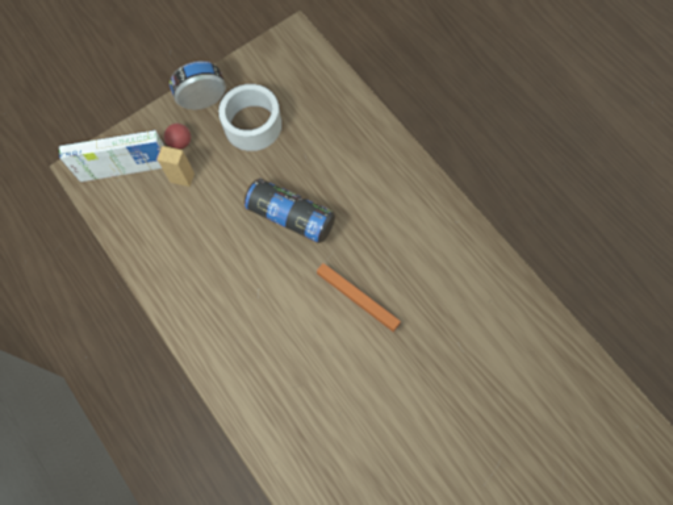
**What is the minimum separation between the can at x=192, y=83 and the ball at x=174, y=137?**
Roughly 3.1 centimeters.

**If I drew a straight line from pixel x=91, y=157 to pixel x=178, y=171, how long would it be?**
Roughly 13.2 centimeters.

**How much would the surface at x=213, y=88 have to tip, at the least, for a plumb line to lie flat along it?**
Roughly 0 degrees.

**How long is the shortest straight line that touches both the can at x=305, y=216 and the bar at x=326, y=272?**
Roughly 3.1 centimeters.

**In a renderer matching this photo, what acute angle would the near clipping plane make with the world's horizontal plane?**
Roughly 20 degrees.

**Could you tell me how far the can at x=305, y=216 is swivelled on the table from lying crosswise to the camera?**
Roughly 27 degrees.

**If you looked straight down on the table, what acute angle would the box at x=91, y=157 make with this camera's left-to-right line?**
Roughly 9 degrees.

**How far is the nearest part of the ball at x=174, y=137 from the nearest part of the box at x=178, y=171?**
Roughly 2.7 centimeters.

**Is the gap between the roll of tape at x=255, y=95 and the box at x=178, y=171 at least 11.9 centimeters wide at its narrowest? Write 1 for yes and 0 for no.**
0

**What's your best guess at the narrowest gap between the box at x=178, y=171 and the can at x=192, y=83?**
Roughly 9.9 centimeters.

